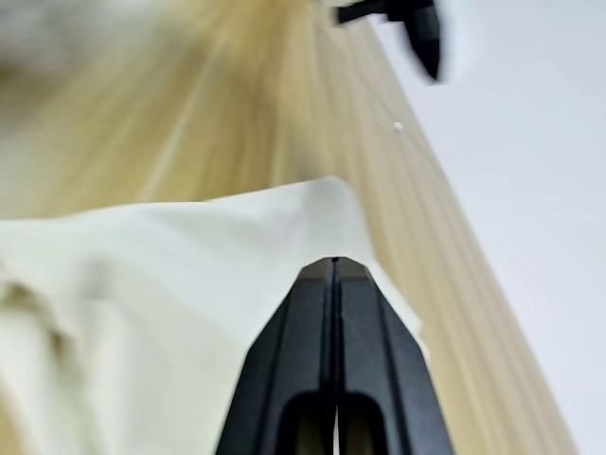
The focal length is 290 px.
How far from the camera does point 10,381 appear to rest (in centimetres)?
10.7

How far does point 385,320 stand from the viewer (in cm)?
6.5

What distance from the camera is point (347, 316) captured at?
0.07 m

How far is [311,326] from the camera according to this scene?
6.4cm

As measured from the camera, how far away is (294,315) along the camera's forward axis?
2.60 inches

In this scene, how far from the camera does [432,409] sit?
0.05 m

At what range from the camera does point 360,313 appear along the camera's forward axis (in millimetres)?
66

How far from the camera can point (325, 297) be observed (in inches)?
2.79
